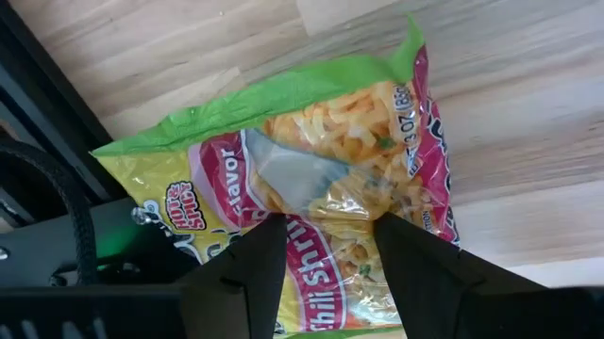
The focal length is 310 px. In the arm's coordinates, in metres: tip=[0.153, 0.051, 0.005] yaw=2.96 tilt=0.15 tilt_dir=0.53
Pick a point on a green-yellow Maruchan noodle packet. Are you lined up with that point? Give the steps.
Green-yellow Maruchan noodle packet: at (329, 161)
Where the gripper would land: (333, 226)
Gap right in the image ≈ -0.002 m
Gap up in the image ≈ 0.028 m
Image right, in the arm's axes = (cos(yaw), sin(yaw)) = (cos(2.96), sin(2.96)) = (-0.984, 0.181)
Image up, in the arm's axes = (-sin(yaw), cos(yaw)) = (-0.181, -0.984)
Move = gap right × image right + gap up × image up = -0.002 × (-0.984, 0.181) + 0.028 × (-0.181, -0.984) = (-0.003, -0.028) m
New position = tip + move = (0.153, 0.051) + (-0.003, -0.028) = (0.150, 0.023) m
Length of the move = √((-0.003)² + (-0.028)²) = 0.028 m
Lined up (within 0.02 m)? 0.028 ≥ 0.02, so no
